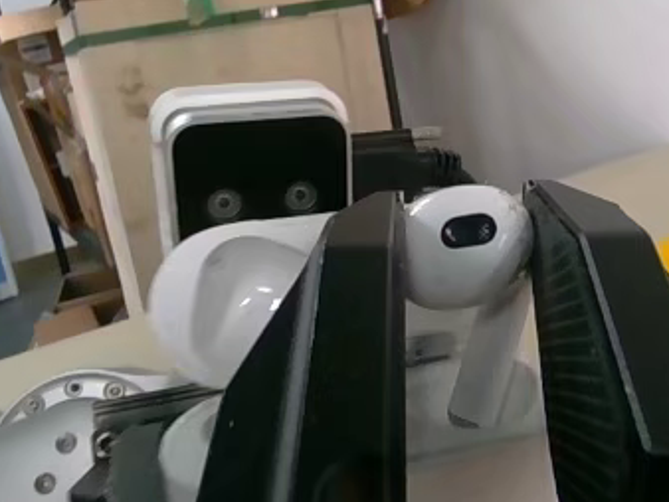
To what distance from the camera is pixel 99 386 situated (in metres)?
0.259

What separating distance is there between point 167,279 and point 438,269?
0.256ft

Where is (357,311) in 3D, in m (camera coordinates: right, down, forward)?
(0.002, 0.005, 0.069)

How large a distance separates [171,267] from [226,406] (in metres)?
0.093

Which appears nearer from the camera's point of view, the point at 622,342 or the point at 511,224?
the point at 622,342

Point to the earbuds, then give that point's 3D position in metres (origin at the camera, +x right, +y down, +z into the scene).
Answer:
(466, 246), at (0.016, -0.001, 0.093)

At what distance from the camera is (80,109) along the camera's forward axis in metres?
1.051

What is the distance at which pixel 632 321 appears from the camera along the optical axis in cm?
6.6

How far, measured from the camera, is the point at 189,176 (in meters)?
0.192

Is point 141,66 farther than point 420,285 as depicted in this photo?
Yes

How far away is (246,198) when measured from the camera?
198 mm

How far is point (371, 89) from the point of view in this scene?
112.3 cm

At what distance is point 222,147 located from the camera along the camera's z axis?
0.190m

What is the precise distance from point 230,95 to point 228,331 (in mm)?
68

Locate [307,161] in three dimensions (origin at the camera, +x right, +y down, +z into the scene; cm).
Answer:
(-0.7, -2.3, 19.7)

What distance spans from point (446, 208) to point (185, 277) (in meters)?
0.072

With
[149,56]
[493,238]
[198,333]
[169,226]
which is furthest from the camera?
[149,56]

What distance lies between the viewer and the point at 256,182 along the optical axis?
0.196m
